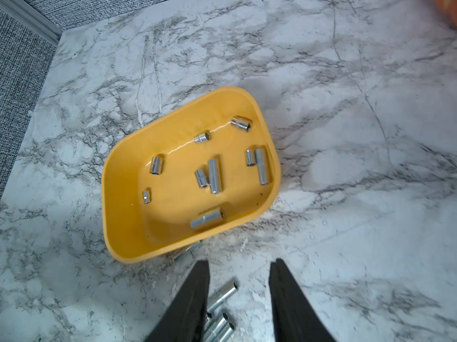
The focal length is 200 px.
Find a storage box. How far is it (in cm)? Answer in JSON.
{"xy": [110, 203], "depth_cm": 27.9}
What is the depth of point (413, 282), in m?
0.204
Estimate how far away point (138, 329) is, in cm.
28.0
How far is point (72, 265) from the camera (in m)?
0.345
